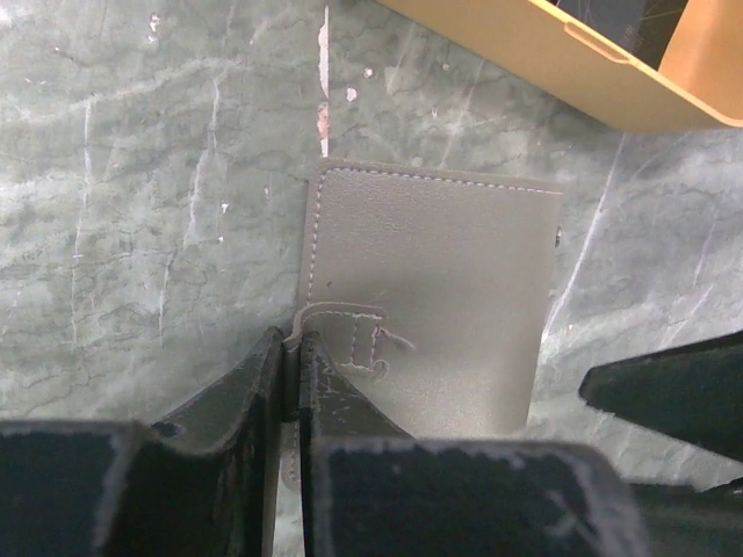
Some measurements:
Prompt: Is the yellow tray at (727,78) left or right of the robot hand?
Response: Right.

Prompt: find the forward offset of the yellow tray from the fingertips along the gripper's axis
Response: 9.6 centimeters.

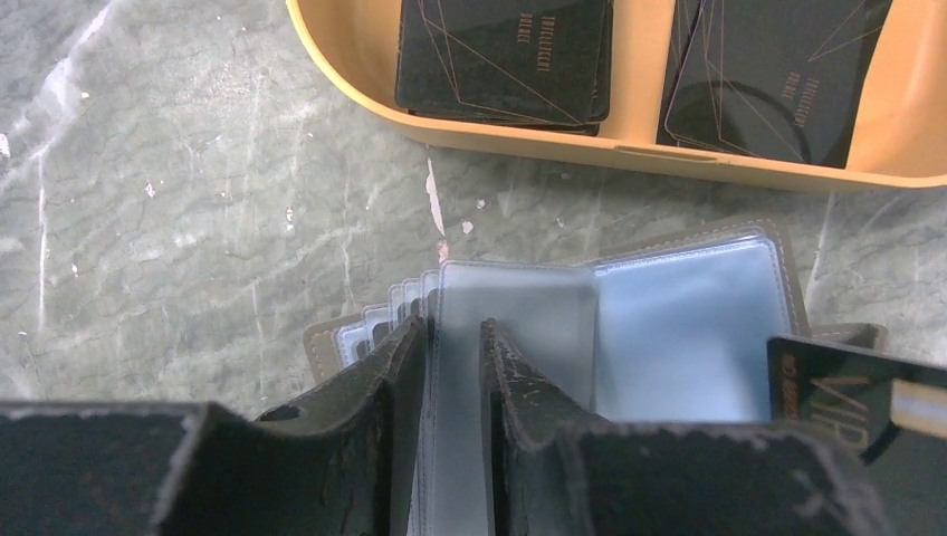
Prompt: Is the yellow tray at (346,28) left or right of the robot hand?
Response: Left.

Prompt: find the forward offset of the yellow tray from the fingertips along the gripper's axis
Response: 5.7 centimeters.

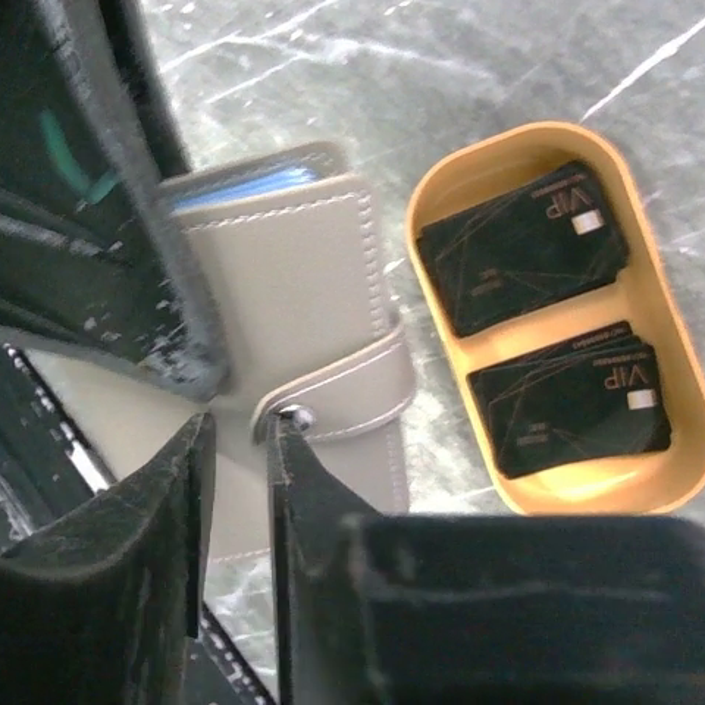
Prompt: Is the yellow tray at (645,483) left or right of the robot hand?
Response: Right.

Prompt: find the forward offset of the yellow tray from the fingertips along the gripper's axis
Response: 7.1 centimeters.

